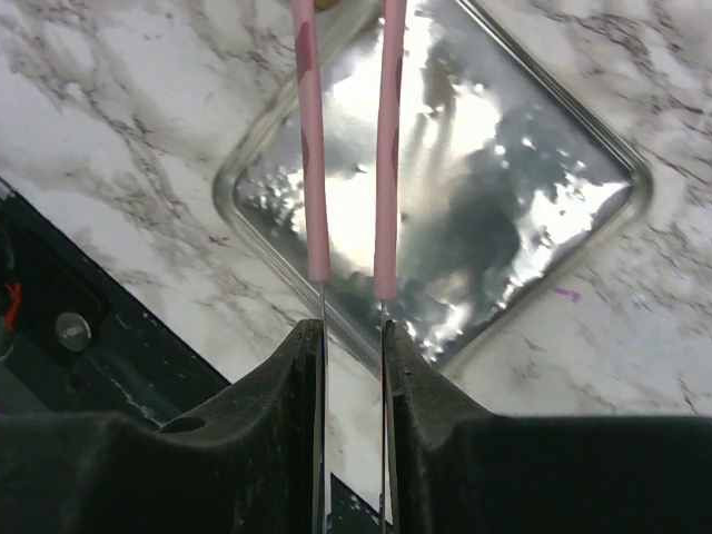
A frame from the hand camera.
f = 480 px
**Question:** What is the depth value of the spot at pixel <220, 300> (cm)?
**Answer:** 32.4 cm

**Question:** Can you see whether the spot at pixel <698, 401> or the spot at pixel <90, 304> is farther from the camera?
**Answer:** the spot at pixel <90, 304>

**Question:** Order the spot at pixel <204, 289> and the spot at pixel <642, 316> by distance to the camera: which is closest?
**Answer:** the spot at pixel <642, 316>

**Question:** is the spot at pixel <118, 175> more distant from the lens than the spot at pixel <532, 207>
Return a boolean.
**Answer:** true

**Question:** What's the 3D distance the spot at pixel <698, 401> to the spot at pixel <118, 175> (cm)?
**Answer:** 37.8 cm

